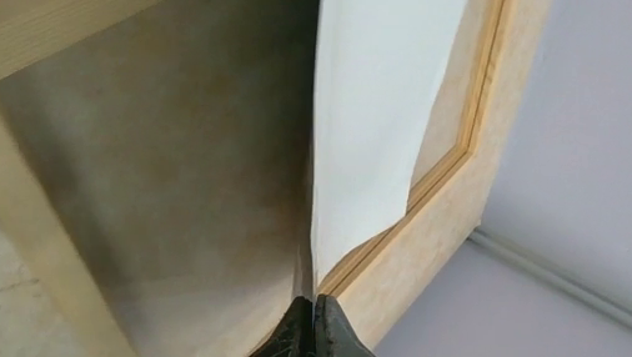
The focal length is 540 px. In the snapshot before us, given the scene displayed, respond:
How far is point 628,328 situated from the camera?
79.8cm

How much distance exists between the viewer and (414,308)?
2.702 ft

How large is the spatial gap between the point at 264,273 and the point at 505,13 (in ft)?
1.040

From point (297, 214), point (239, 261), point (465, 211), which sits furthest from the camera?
point (465, 211)

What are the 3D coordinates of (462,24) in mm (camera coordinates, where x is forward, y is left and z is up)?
(452, -120, 126)

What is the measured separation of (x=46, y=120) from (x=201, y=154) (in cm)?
8.7

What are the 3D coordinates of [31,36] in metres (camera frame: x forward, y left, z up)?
(0.173, 0.088, 0.044)

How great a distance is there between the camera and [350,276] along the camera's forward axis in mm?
493

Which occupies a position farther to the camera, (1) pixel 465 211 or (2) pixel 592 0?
(1) pixel 465 211

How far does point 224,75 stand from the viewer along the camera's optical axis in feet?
0.866

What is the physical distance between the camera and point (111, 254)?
255 mm

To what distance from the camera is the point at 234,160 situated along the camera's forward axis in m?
0.298

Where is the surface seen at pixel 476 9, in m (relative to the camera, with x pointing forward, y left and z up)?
(0.459, -0.133, 0.140)

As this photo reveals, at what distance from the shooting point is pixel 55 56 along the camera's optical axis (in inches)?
7.53

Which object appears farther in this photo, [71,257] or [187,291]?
[187,291]

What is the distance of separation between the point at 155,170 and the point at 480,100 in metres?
0.399

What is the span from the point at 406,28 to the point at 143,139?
21.3cm

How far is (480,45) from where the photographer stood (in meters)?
0.508

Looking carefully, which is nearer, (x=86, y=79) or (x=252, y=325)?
(x=86, y=79)

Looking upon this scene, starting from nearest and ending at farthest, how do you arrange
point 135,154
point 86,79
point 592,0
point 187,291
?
1. point 86,79
2. point 135,154
3. point 187,291
4. point 592,0

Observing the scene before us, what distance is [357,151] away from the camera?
0.403m

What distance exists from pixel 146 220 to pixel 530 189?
0.688 metres

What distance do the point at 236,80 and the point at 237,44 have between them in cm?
1.8
